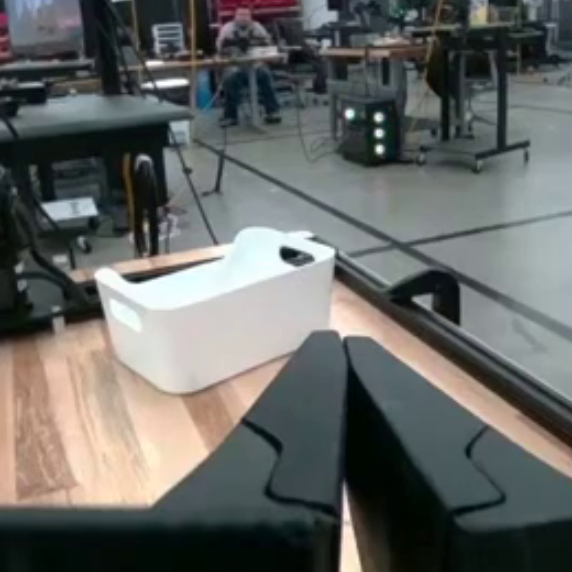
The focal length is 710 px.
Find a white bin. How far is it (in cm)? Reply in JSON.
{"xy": [201, 324], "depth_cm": 57.2}
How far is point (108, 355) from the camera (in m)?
0.672
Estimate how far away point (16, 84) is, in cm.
149.7
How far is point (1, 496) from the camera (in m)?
0.476
